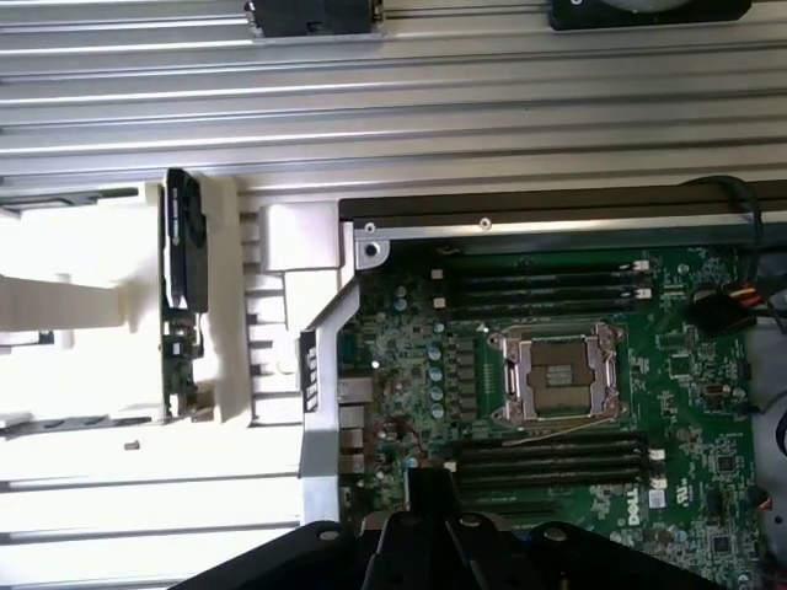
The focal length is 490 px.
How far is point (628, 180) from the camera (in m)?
0.38
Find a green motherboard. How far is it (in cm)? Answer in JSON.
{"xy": [654, 472], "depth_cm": 34.5}
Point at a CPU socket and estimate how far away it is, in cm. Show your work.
Position in the image: (558, 365)
Endpoints: (504, 378), (615, 374)
Apparent size = sqrt((615 - 504)^2 + (378 - 374)^2) = 111 px
True size ≈ 8.2 cm
Depth = focal length * true size / apparent size = 490 * 8.2 / 111 = 36.2 cm
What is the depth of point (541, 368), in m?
0.36
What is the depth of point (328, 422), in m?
0.22
